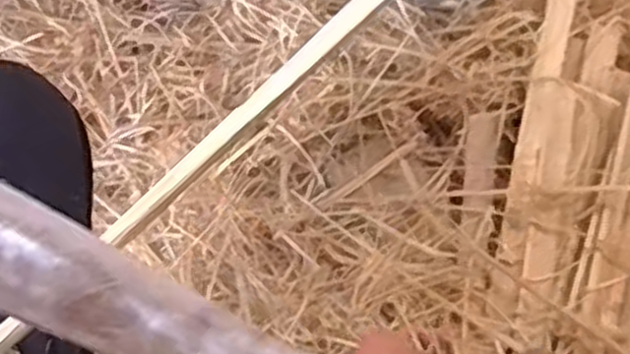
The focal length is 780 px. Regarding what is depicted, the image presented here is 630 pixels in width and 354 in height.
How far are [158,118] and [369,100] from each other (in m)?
0.245

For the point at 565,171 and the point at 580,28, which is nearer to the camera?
the point at 565,171

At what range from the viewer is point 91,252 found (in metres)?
0.234

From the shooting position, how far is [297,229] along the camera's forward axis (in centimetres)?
86.9

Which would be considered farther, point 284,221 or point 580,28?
point 580,28

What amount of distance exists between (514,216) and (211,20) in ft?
1.418

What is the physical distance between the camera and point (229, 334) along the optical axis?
0.266 metres

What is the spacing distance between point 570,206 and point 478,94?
0.163 meters

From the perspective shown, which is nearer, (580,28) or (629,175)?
(629,175)

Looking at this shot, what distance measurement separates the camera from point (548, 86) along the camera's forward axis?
0.935m

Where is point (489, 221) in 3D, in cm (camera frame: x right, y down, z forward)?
(17.7, 5.0, 87.5)

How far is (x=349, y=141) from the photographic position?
0.953 meters

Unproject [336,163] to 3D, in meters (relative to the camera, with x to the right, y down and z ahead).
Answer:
(0.020, -0.014, 0.934)

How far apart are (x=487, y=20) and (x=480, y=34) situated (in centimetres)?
2.4

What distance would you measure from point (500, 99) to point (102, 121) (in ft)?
1.503

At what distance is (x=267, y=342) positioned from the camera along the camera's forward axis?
0.279 metres

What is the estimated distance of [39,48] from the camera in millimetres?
955

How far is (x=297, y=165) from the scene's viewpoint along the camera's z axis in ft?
3.020

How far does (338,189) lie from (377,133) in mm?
94

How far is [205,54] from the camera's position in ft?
3.199

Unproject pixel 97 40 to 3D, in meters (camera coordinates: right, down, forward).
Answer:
(-0.275, -0.174, 0.970)
